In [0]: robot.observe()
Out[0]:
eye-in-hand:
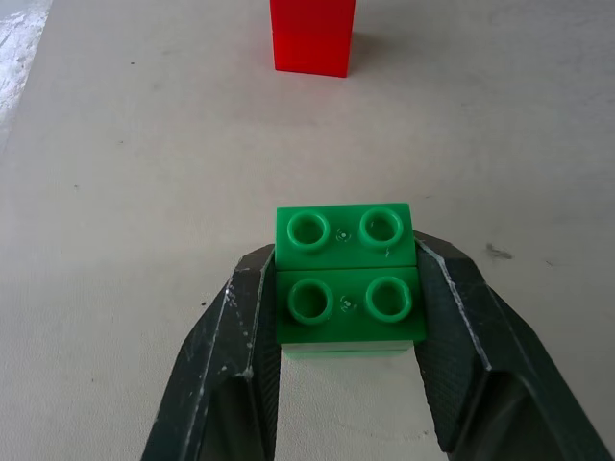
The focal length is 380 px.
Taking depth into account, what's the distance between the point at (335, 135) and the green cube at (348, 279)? 77 millimetres
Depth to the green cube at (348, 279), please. 84 millimetres
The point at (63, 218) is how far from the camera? 130 millimetres
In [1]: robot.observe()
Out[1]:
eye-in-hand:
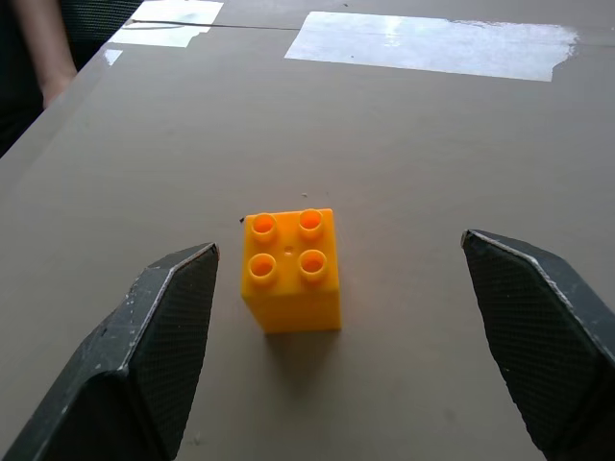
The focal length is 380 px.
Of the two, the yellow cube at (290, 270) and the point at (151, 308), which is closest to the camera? the point at (151, 308)
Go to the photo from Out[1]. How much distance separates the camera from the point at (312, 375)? 142 millimetres
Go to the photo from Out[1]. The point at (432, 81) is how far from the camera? 243 millimetres
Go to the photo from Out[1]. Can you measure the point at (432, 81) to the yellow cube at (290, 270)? 183 millimetres
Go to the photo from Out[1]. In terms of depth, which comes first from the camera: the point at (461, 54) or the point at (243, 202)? the point at (243, 202)
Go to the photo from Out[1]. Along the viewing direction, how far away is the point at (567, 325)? 62 millimetres
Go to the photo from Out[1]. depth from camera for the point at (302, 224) 131 millimetres
